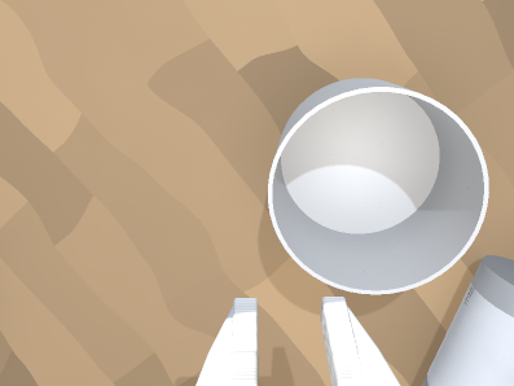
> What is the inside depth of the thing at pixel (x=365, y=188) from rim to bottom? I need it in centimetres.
6.8 cm
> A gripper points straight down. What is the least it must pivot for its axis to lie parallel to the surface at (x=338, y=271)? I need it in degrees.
1°
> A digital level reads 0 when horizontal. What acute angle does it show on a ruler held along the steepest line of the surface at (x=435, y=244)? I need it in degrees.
89°
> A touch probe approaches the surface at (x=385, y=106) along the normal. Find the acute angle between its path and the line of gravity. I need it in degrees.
0°
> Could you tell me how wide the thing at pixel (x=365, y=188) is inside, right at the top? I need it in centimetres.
9.2 cm
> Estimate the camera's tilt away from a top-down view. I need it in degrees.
18°
